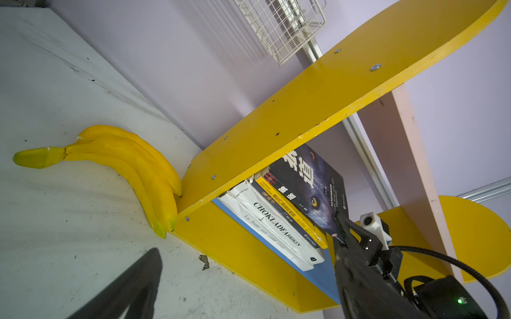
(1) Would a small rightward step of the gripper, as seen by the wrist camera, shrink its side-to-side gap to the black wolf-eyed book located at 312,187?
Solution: yes
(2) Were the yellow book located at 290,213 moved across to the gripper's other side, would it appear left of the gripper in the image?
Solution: yes
